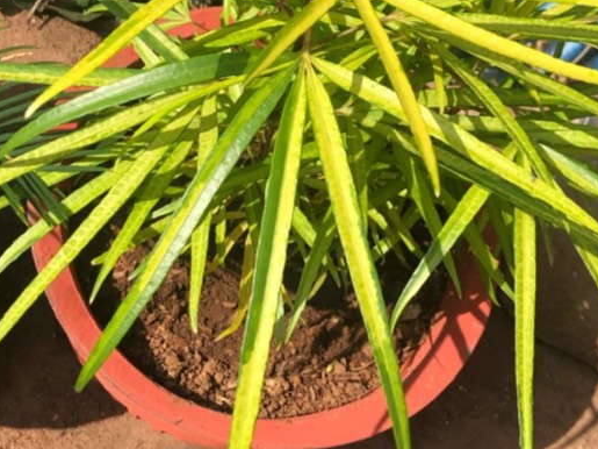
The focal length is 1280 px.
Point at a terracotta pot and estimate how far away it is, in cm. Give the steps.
Location: (294, 429)
Edge pixels: (57, 318), (451, 380)
Apparent size = √((451 - 57)² + (380 - 318)²) = 399 px
Real size ≈ 30.0 cm
Distance = focal length × real size / apparent size = 1280 × 30.0 / 399 = 96.2 cm
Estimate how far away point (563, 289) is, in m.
1.167
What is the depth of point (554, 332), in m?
1.202
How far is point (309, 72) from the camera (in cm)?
80.3
